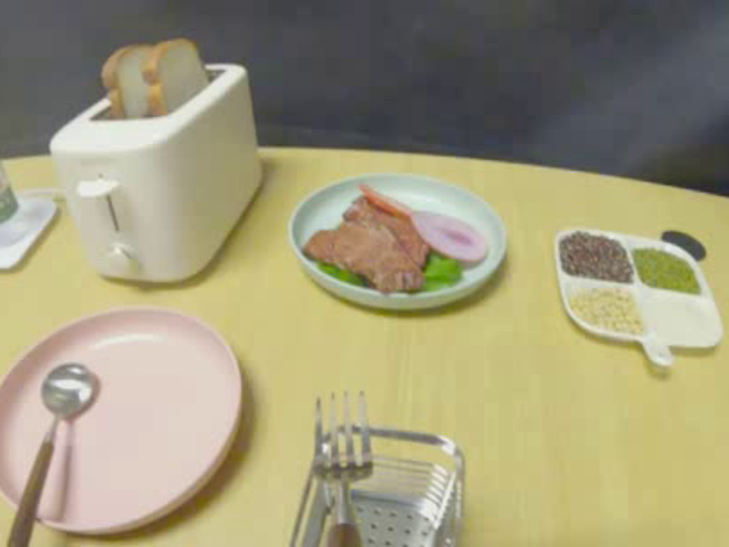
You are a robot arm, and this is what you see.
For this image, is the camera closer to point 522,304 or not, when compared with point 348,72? yes
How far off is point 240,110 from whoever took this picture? The estimated depth of point 240,110 from the camera is 0.571 meters.
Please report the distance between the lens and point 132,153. Point 132,153 is at a depth of 0.436 meters.
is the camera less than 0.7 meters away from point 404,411 yes
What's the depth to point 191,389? The distance between the lens and point 191,389 is 0.430 meters.
